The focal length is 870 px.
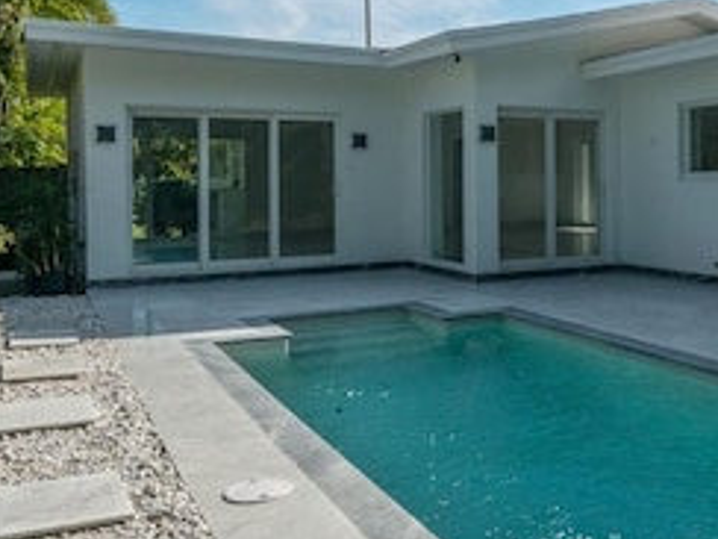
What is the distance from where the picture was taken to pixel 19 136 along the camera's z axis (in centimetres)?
1813

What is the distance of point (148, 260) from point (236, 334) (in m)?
4.64

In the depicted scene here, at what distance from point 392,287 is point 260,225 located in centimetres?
256

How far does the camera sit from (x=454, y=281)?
1222 centimetres

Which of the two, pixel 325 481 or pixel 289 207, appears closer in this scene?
pixel 325 481

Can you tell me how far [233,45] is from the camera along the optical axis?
1184 cm

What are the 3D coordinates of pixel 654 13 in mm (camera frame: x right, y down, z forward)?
(3927, -3419, 10877)

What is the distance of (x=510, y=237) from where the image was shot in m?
12.3

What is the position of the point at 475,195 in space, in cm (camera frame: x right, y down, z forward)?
(161, -101, 1182)

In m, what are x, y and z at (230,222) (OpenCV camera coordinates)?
(-1.72, -0.73, 13.28)

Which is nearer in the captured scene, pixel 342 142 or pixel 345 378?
pixel 345 378

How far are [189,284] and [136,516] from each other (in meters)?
8.66

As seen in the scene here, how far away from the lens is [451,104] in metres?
12.3

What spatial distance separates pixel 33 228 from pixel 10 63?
6.86 m

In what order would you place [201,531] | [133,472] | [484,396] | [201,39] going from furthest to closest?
[201,39] > [484,396] > [133,472] > [201,531]

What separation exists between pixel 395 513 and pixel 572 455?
167cm

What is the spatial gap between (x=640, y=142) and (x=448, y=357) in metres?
5.76

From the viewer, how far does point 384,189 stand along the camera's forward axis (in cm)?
1383

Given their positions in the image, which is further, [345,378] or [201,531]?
[345,378]

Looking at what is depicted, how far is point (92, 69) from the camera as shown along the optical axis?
1226cm

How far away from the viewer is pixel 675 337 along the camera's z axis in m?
7.59

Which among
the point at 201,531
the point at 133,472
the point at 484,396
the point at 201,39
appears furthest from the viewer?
the point at 201,39

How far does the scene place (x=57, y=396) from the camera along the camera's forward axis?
263 inches
